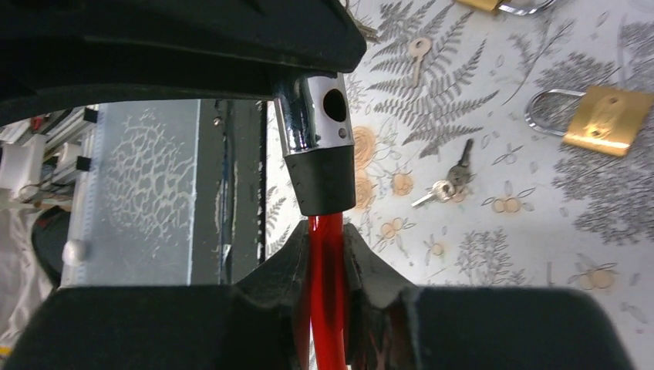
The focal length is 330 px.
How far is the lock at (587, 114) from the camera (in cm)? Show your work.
Actual size ≈ 3.7 cm
Endpoints: (583, 147), (592, 87)
Size in pixels = √((592 - 583)² + (147 - 87)²) = 61 px
Distance = focal length × actual size / size in pixels = 330 × 3.7 / 61 = 20.0 cm
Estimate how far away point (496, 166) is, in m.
0.228
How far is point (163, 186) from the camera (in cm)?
48.4
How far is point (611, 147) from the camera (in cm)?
18.4
